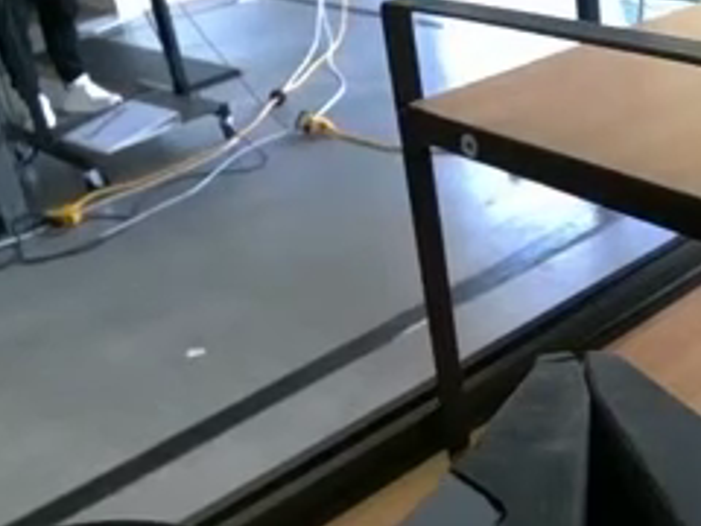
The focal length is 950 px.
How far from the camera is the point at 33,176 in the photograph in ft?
10.421

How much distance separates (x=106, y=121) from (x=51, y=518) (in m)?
1.903

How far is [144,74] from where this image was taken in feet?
12.180

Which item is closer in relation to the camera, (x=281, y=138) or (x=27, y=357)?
(x=27, y=357)

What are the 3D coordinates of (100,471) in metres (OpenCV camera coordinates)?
(-0.442, 0.377, 1.807)

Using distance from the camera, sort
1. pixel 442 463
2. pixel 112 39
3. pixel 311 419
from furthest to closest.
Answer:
pixel 112 39
pixel 311 419
pixel 442 463

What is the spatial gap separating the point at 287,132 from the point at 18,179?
0.869 m

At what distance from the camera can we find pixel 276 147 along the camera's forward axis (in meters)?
3.223

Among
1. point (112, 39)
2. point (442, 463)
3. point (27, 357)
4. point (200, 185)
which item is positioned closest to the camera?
point (442, 463)

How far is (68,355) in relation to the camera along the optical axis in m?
2.216

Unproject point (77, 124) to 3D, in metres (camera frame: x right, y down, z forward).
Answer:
(-0.909, -0.475, 3.368)

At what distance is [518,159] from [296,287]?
2.039 meters

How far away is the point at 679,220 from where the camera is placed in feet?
0.777

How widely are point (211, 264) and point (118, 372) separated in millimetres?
484

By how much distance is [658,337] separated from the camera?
402mm

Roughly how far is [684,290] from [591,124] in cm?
18.3

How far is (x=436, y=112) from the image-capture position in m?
0.315

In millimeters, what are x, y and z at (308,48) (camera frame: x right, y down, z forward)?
(-168, -924, 4112)

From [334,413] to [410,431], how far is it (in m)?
1.488

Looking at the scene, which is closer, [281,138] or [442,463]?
[442,463]

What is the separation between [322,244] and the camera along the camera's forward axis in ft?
8.244

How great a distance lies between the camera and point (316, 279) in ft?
7.693

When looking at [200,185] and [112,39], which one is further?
[112,39]
